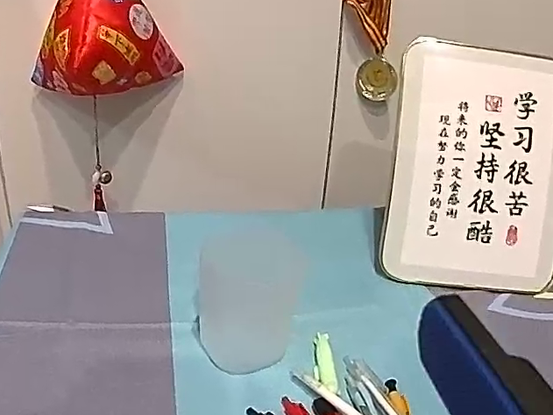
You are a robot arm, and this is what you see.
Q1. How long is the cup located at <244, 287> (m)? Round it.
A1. Around 0.11 m

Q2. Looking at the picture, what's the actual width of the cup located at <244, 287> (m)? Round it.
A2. Around 0.07 m

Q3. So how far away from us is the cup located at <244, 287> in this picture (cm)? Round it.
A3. Around 36 cm

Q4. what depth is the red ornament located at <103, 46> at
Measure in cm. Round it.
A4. Around 61 cm

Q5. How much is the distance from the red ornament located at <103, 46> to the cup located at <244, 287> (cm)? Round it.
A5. Around 36 cm

